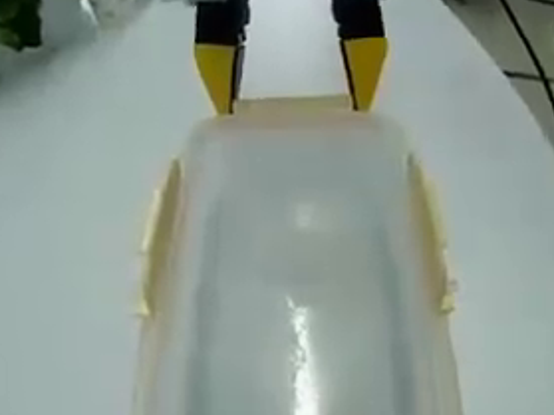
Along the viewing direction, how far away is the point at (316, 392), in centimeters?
17.2 centimeters

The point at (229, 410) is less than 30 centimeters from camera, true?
yes

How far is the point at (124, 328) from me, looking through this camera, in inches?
9.0 inches

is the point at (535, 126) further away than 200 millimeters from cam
yes

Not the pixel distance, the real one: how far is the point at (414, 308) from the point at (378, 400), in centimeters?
5.1 centimeters

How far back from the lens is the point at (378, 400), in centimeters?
16.8 centimeters

